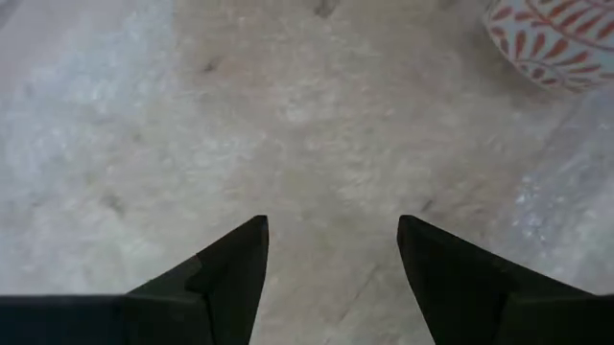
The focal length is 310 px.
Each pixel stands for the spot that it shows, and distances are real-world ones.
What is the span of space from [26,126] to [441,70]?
0.739 ft

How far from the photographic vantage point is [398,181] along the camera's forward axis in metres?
0.157

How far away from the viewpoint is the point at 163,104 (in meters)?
0.167

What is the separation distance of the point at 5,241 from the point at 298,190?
0.506 ft

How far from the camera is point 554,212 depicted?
15.2 centimetres

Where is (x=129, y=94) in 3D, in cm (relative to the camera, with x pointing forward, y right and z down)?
(16.8, -9.8, -4.5)

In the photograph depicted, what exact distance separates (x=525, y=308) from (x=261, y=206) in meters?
0.121

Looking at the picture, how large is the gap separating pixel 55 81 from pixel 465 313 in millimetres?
218

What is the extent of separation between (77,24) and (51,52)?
0.069ft

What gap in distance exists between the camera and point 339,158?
159mm

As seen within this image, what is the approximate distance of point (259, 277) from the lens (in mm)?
91

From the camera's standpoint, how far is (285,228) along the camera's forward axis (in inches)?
6.12

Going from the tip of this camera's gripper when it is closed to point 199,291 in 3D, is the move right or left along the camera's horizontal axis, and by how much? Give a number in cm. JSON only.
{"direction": "left", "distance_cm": 3.1}

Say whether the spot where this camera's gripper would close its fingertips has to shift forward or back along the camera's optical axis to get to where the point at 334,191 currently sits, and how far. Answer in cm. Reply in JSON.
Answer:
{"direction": "forward", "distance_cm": 4.8}

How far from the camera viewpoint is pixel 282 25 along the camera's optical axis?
6.72 inches

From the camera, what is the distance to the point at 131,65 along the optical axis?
0.170m

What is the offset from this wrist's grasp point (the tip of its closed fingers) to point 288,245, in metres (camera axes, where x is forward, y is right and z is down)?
(0.045, -0.021, 0.015)

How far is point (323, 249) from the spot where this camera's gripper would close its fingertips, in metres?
0.047

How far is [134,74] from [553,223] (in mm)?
231

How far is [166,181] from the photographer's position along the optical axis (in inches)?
6.32

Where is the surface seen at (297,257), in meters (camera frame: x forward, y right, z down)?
(0.153, -0.006, 0.040)

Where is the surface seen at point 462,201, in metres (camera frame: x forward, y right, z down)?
(0.154, 0.076, 0.013)
